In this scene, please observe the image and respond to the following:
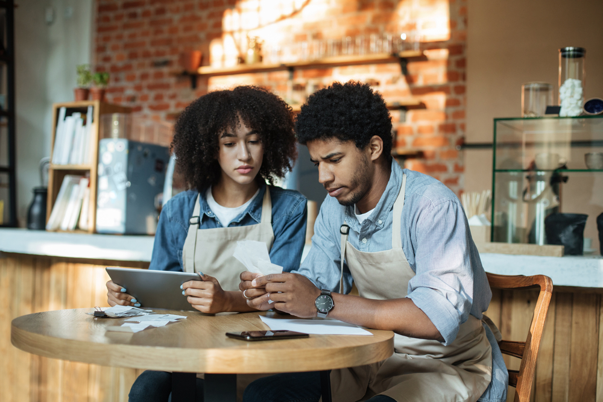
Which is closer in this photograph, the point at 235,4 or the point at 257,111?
the point at 257,111

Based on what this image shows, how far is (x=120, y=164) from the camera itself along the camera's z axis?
2.36 metres

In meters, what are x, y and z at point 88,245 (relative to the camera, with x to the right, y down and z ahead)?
(-0.91, 0.19, 2.25)

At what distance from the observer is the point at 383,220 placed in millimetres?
1321

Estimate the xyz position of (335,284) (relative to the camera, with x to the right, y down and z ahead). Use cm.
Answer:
(9, 23, 142)

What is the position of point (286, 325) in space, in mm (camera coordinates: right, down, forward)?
(-32, 267, 1123)

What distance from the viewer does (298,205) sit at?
169 cm

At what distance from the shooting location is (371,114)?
4.32 ft

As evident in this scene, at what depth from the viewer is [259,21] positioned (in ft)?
14.3

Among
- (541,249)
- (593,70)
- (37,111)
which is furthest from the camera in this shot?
(37,111)

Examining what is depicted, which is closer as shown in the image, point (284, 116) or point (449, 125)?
point (284, 116)

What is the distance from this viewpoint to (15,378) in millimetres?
2447

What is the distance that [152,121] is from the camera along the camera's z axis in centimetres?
267

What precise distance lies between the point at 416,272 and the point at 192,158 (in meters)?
0.89

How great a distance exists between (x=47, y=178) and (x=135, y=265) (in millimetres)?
1699

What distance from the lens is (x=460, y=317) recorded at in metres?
1.09

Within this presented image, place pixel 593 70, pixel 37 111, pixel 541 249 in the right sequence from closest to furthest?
1. pixel 541 249
2. pixel 593 70
3. pixel 37 111

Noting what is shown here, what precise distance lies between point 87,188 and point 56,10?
2.63 meters

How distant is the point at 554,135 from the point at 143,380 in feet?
4.77

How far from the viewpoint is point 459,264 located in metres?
1.13

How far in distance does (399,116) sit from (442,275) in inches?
115

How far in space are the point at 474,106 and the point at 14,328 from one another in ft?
11.3

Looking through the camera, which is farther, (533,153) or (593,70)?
(593,70)
